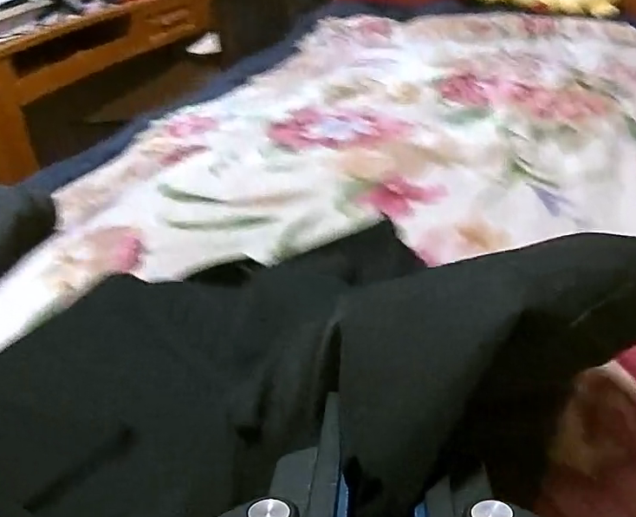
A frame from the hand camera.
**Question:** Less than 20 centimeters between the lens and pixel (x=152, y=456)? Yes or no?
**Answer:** No

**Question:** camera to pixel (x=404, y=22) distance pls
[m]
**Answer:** 1.630 meters

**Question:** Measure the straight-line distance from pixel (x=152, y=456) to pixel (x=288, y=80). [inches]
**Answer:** 42.7 inches

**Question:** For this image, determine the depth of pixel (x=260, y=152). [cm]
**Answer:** 83.8 centimeters

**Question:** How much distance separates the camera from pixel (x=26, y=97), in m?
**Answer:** 1.328 meters

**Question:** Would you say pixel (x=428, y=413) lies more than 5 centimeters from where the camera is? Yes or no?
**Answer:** Yes

